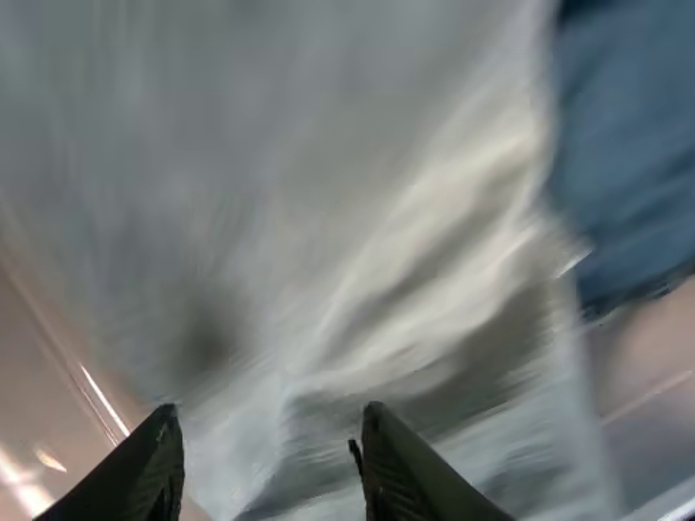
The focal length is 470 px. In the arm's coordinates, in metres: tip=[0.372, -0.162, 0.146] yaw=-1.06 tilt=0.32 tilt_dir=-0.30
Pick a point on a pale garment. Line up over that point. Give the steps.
Pale garment: at (290, 217)
Spot straight below the gripper: (205, 260)
Gap right in the picture ~ 0.043 m
Gap up in the picture ~ 0.021 m
Picture right, in the arm's axes = (cos(yaw), sin(yaw)) = (cos(-1.06), sin(-1.06)) = (0.489, -0.872)
Picture up, in the arm's axes = (-sin(yaw), cos(yaw)) = (0.872, 0.489)
Move = gap right * picture right + gap up * picture up = 0.043 * (0.489, -0.872) + 0.021 * (0.872, 0.489) = (0.039, -0.027) m
Goal = tip + move = (0.372, -0.162) + (0.039, -0.027) = (0.411, -0.189) m
Length of the move = sqrt(0.039**2 + (-0.027)**2) = 0.047 m
Lined up already (within 0.02 m)? 0.047 >= 0.02, so no
